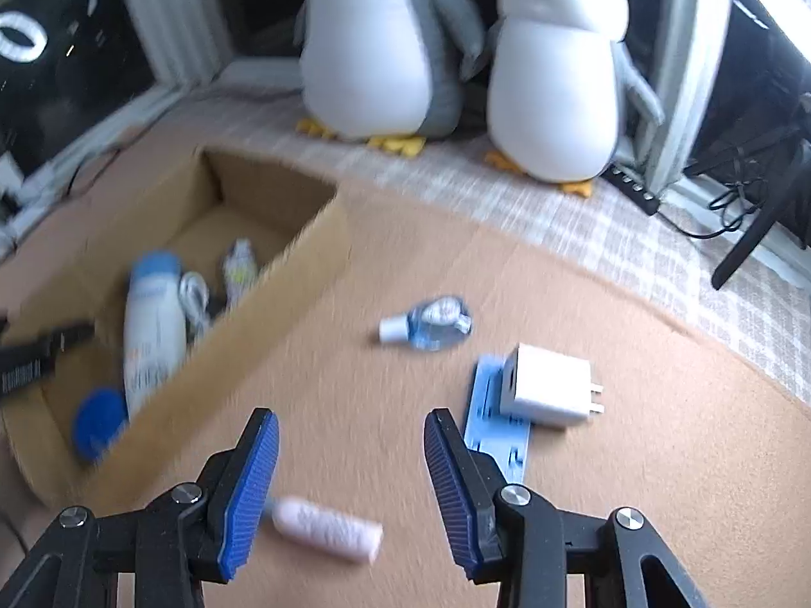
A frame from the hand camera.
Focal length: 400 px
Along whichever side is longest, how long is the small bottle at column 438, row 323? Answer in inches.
2.3 in.
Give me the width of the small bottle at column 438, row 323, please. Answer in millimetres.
30 mm.
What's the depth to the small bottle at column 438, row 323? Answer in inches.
9.1 in.
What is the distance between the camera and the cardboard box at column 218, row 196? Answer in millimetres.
346 mm.
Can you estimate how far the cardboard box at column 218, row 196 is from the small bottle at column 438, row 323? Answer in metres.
0.241 m.
